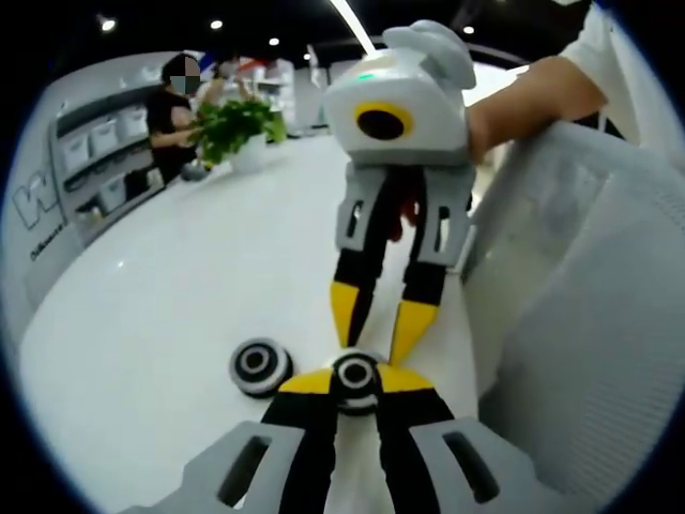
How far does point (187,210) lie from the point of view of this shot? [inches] 18.3 in.
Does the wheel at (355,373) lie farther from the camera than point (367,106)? Yes.
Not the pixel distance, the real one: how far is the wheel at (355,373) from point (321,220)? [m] 0.247 m.
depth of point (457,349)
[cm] 14.8 cm.
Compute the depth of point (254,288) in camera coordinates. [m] 0.216 m.
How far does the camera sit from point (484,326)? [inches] 6.8 in.
